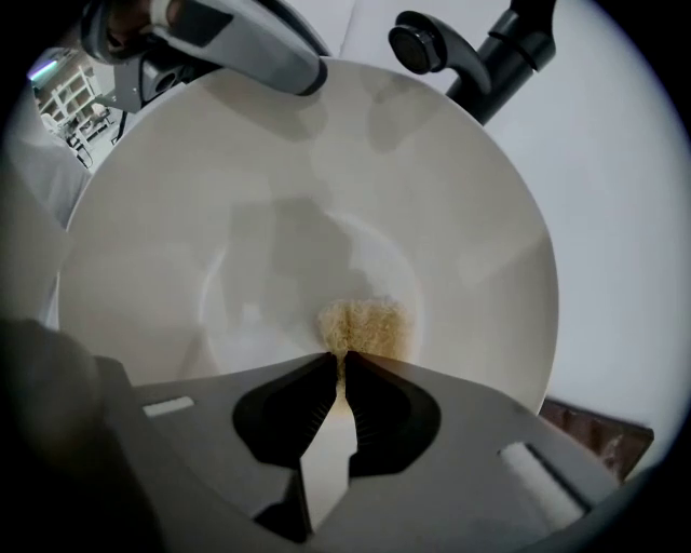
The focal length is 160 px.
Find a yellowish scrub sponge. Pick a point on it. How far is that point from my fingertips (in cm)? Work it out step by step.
Where the fingertips would meet: pixel (333, 351), depth ≈ 10.7 cm
Yellowish scrub sponge: pixel (365, 328), depth ≈ 11.9 cm
Ahead = object depth - fingertip depth = 11.9 - 10.7 = 1.2 cm
Right of the fingertips ≈ 2.3 cm
Down from the fingertips ≈ -1.2 cm
Straight-line distance = √(ahead² + right² + down²) = √(1.2² + 2.3² + (-1.2)²) = 2.9 cm
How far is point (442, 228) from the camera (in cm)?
10.6
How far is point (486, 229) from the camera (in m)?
0.089
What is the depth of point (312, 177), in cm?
10.0
